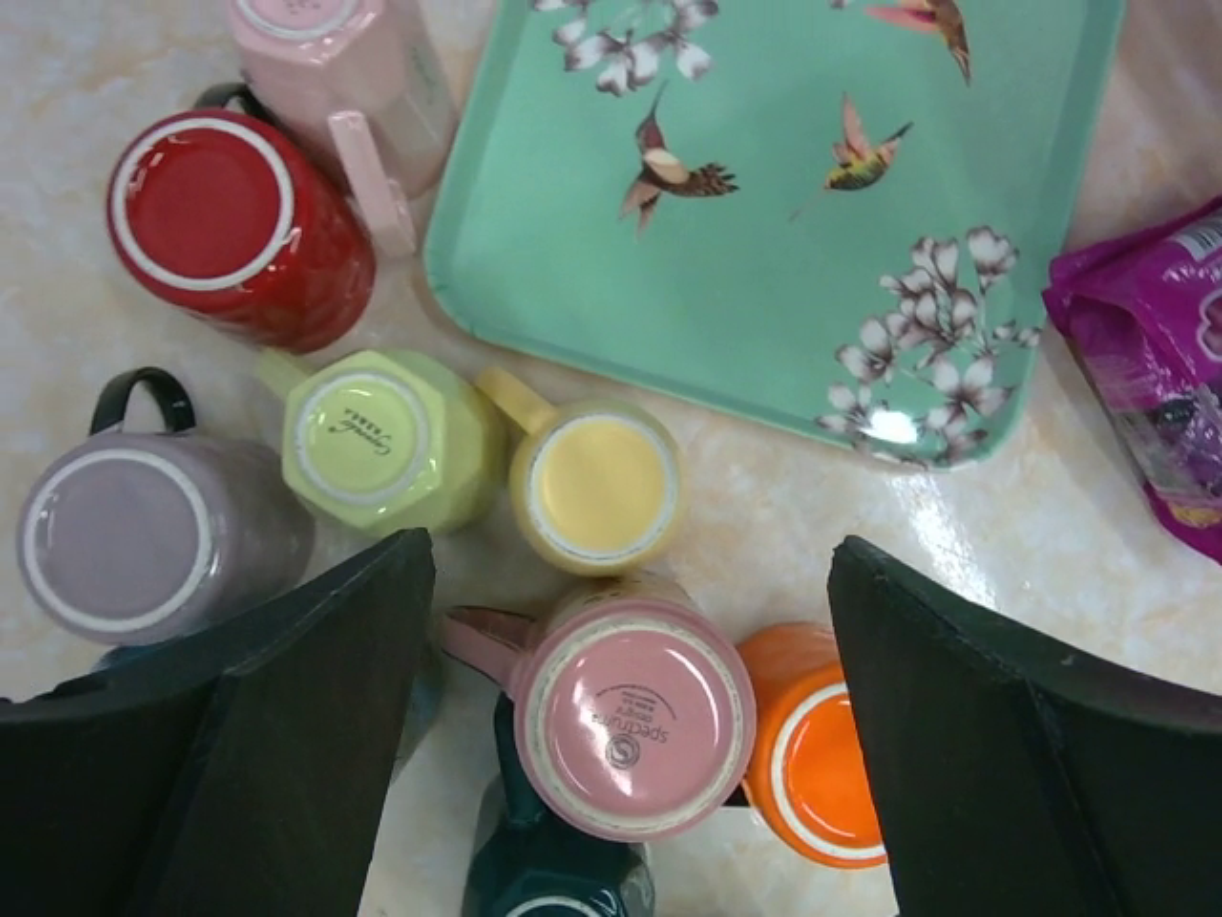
If the image were displayed upside down on a monitor, which of the pink mug at pixel (634, 702) or the red mug at pixel (226, 220) would a viewer see further down the screen?
The red mug
With the gripper at the image centre, which of its sides is less likely to bump the red mug at pixel (226, 220), right or left?
Right
If a divider were set up midway between the red mug at pixel (226, 220) and the pink mug at pixel (634, 702), which compartment would the pink mug at pixel (634, 702) end up in, from the camera's view: left or right?
Right
